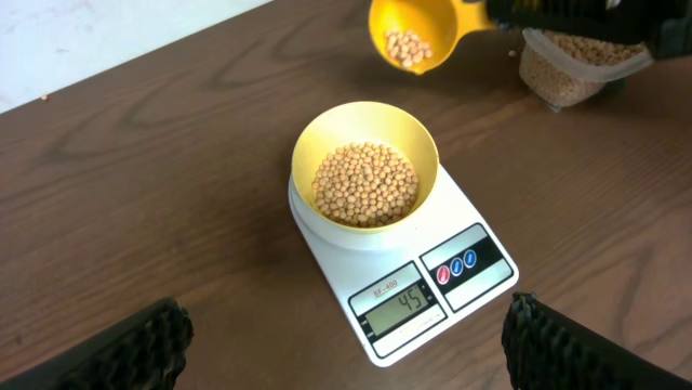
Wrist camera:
Prompt: Which is closer to the gripper's jaws: the yellow scoop, or the pale yellow bowl at column 359, row 120?
Response: The yellow scoop.

Prompt: Ignoring left-right and up-down, how far ahead of the fingers along the approach axis is the white scale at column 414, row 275?
Response: 7 inches.

Prompt: How far left or right should I steer the arm to line up with the white scale?
Response: Right by 2 inches.

